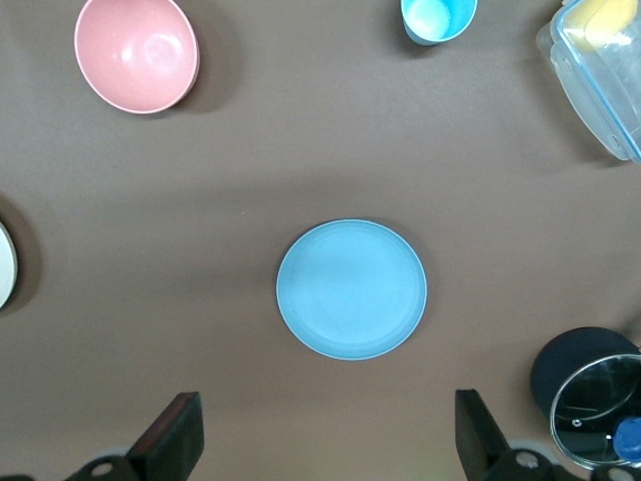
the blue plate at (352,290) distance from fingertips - 429 mm.
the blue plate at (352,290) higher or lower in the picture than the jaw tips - Higher.
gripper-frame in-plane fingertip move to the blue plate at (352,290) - Right by 6 mm, then down by 58 mm.
